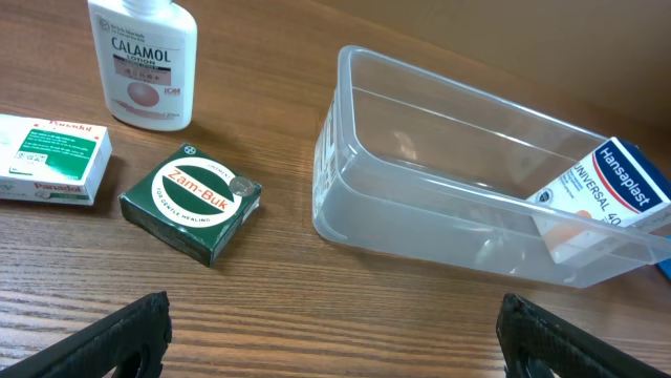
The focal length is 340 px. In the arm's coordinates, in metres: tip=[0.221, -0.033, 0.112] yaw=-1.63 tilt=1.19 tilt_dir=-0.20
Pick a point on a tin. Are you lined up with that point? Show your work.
Tin: at (191, 203)
Spot straight below the gripper: below the picture
Gap right in the picture: about -0.060 m
Gap up in the picture: about 0.098 m
Picture right, in the arm's axes = (cos(yaw), sin(yaw)) = (cos(-1.63), sin(-1.63)) = (-0.059, -0.998)
Picture up, in the arm's axes = (-sin(yaw), cos(yaw)) = (0.998, -0.059)
Move = gap right * picture right + gap up * picture up = -0.060 * (-0.059, -0.998) + 0.098 * (0.998, -0.059) = (0.101, 0.054) m
Target = tip + move = (0.221, -0.033) + (0.101, 0.054) = (0.322, 0.021) m
Distance to move = sqrt(0.101^2 + 0.054^2) = 0.115 m
Lined up (within 0.02 m)? 0.115 >= 0.02, so no
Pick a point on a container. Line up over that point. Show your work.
Container: at (440, 189)
Spot straight below the gripper: below the picture
Gap right in the picture: about 0.081 m
Gap up in the picture: about 0.099 m
Picture right, in the arm's axes = (cos(yaw), sin(yaw)) = (cos(-1.63), sin(-1.63)) = (-0.059, -0.998)
Picture up, in the arm's axes = (-sin(yaw), cos(yaw)) = (0.998, -0.059)
Move = gap right * picture right + gap up * picture up = 0.081 * (-0.059, -0.998) + 0.099 * (0.998, -0.059) = (0.094, -0.087) m
Target = tip + move = (0.221, -0.033) + (0.094, -0.087) = (0.315, -0.120) m
Distance to move = sqrt(0.094^2 + (-0.087)^2) = 0.128 m
Already lined up (within 0.02 m)? 0.128 >= 0.02, so no
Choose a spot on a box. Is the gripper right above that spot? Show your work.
Box: at (609, 195)
Spot straight below the gripper: below the picture
Gap right in the picture: about 0.294 m
Gap up in the picture: about 0.169 m
Picture right, in the arm's axes = (cos(yaw), sin(yaw)) = (cos(-1.63), sin(-1.63)) = (-0.059, -0.998)
Picture up, in the arm's axes = (-sin(yaw), cos(yaw)) = (0.998, -0.059)
Move = gap right * picture right + gap up * picture up = 0.294 * (-0.059, -0.998) + 0.169 * (0.998, -0.059) = (0.151, -0.303) m
Target = tip + move = (0.221, -0.033) + (0.151, -0.303) = (0.372, -0.336) m
Distance to move = sqrt(0.151^2 + (-0.303)^2) = 0.339 m
Lined up (within 0.02 m)? 0.339 >= 0.02, so no
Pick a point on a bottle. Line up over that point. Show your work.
Bottle: at (143, 58)
Spot straight below the gripper: below the picture
Gap right in the picture: about -0.113 m
Gap up in the picture: about 0.172 m
Picture right, in the arm's axes = (cos(yaw), sin(yaw)) = (cos(-1.63), sin(-1.63)) = (-0.059, -0.998)
Picture up, in the arm's axes = (-sin(yaw), cos(yaw)) = (0.998, -0.059)
Move = gap right * picture right + gap up * picture up = -0.113 * (-0.059, -0.998) + 0.172 * (0.998, -0.059) = (0.178, 0.103) m
Target = tip + move = (0.221, -0.033) + (0.178, 0.103) = (0.399, 0.070) m
Distance to move = sqrt(0.178^2 + 0.103^2) = 0.206 m
Already lined up (within 0.02 m)? 0.206 >= 0.02, so no
